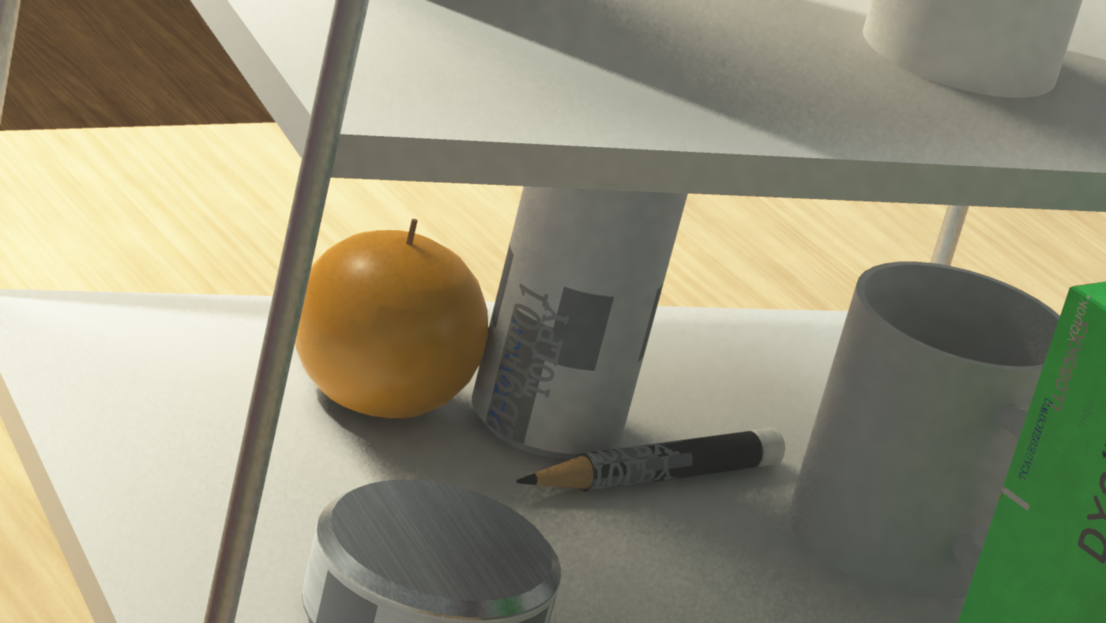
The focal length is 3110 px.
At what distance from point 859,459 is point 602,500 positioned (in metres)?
0.100

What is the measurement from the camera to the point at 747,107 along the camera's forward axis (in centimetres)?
96.6

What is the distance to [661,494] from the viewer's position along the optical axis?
119.7cm

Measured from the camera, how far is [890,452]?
1150 millimetres

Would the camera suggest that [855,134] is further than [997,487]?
No

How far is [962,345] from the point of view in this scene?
1215 millimetres

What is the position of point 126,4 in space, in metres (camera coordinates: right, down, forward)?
(-0.551, -0.396, 4.018)

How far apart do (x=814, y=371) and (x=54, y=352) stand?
0.333 metres

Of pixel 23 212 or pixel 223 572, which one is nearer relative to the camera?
pixel 223 572

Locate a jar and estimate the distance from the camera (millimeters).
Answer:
(574, 316), 1170 millimeters

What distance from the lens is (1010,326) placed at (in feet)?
3.948

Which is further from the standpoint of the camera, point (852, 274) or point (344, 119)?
point (852, 274)

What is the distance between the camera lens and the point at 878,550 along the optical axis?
116.5 cm

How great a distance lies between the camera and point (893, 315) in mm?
1206

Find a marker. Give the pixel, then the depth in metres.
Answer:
(663, 461), 1.197 metres

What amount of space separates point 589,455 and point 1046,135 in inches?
9.98

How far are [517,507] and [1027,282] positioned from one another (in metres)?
0.430

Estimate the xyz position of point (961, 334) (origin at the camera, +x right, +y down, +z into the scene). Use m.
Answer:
(0.159, 0.009, 1.214)

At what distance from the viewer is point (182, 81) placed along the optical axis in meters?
3.831
